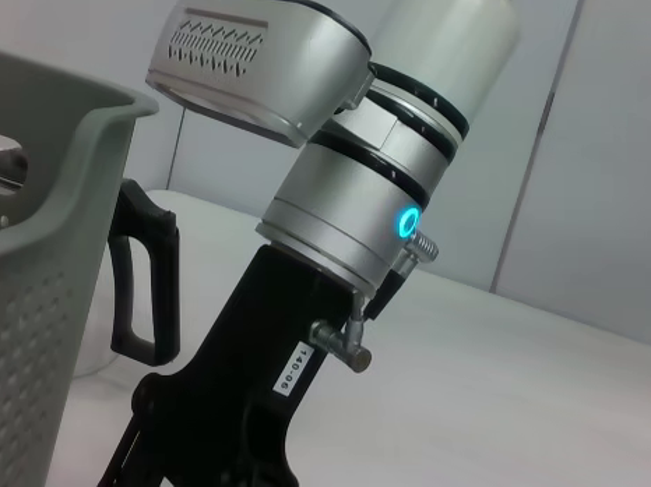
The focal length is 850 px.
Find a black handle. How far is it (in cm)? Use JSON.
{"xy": [141, 221], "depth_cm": 48.7}
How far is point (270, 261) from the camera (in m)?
0.34
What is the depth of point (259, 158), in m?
0.97
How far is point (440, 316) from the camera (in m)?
0.79
